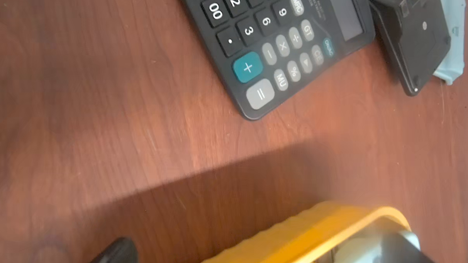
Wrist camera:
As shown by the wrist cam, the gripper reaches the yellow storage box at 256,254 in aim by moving down.
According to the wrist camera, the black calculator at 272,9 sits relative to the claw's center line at 0.053 m up.
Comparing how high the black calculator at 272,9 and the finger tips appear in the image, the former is higher.
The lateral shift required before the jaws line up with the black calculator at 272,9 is 0.009 m right.
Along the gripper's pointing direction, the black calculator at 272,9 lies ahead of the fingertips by 0.146 m.
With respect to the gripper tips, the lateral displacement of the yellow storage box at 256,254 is 0.003 m left.
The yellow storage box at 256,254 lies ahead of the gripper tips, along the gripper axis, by 0.046 m.
